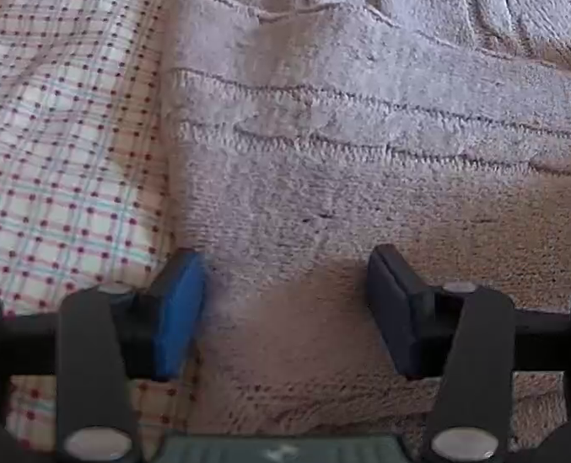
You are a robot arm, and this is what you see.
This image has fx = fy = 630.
The spot at pixel <290, 172> is how far from the camera? (in m) Number only.
Answer: 0.180
Where along the depth axis is the spot at pixel <346, 338>, counting from the camera? (in m) Number only.
Answer: 0.151
Any idea how far the spot at pixel <94, 279> is from the spot at pixel <568, 124>? (in m) Number only.
Answer: 0.161
depth of the spot at pixel <568, 124>
(in m) Number only.
Answer: 0.201
I'd like the distance from the camera to the spot at pixel <254, 253>. (in m) Number only.
Answer: 0.164
Give me the range from the camera to the spot at pixel <472, 422>. (in m) Number only.
Answer: 0.070
